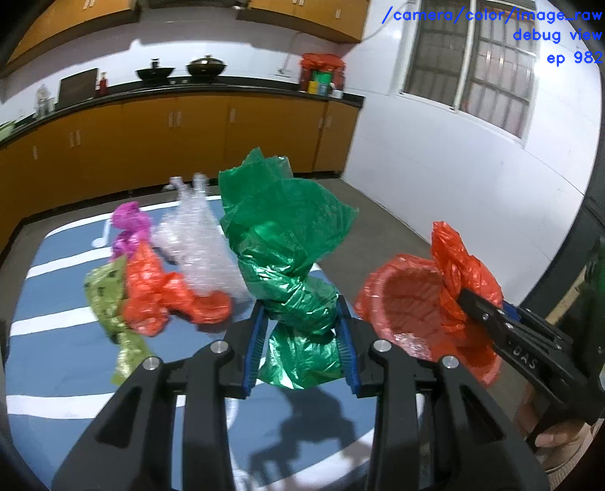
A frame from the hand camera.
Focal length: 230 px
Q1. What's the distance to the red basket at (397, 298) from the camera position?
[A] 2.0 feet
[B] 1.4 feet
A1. [B]

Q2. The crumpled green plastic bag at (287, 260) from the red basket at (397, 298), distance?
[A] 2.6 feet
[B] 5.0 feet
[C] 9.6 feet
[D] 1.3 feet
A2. [D]

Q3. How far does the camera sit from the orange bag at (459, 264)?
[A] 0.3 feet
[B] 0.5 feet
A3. [B]

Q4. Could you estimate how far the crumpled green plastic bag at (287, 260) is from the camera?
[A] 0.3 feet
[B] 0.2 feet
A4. [A]

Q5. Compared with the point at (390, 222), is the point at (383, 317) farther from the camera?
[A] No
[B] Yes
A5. [A]

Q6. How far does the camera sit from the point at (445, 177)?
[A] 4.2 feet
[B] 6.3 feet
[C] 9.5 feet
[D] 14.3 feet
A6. [A]

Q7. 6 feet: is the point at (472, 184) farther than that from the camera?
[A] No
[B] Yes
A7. [A]

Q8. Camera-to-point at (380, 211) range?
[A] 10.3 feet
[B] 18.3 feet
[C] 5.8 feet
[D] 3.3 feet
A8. [C]

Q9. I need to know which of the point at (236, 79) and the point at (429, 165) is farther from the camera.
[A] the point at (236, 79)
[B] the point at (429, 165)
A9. [A]

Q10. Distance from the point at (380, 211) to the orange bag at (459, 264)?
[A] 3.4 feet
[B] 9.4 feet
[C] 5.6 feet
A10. [C]

